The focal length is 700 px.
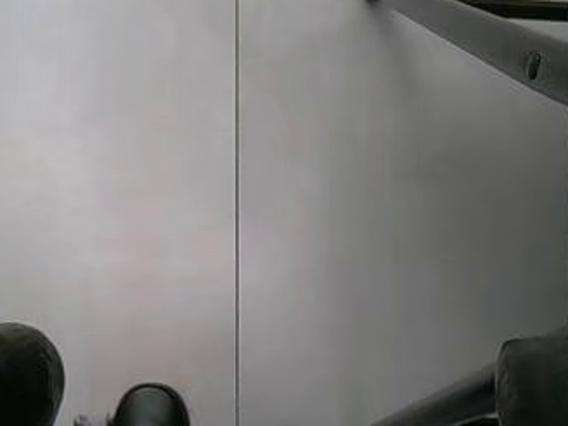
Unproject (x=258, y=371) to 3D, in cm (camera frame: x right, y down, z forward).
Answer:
(-2.4, 14.7, 64.4)

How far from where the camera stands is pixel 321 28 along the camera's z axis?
69.2 centimetres

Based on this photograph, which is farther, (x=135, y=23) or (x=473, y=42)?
(x=135, y=23)

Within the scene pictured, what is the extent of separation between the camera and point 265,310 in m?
0.651

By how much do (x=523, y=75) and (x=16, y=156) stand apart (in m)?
0.481

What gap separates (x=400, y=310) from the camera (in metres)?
0.664

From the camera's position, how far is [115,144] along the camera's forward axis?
0.658 m

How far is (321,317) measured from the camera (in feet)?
2.153

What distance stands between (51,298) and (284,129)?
271 mm

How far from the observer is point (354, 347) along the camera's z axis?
656mm

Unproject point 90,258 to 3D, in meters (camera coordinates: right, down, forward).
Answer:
(-0.180, 0.043, 0.641)

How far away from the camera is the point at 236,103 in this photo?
67.5 centimetres

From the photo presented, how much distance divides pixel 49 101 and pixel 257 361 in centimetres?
31.3

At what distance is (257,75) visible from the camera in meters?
0.681

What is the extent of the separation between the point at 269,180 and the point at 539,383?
58.1 centimetres

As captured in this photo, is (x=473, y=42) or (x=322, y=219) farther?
(x=322, y=219)

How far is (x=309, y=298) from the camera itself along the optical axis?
0.658 m

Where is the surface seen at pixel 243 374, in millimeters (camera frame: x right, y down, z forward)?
(-38, 151, 642)

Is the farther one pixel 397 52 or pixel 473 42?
pixel 397 52

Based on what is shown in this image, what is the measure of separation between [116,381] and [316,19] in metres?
0.390

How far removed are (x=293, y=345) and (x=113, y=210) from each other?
0.210 meters
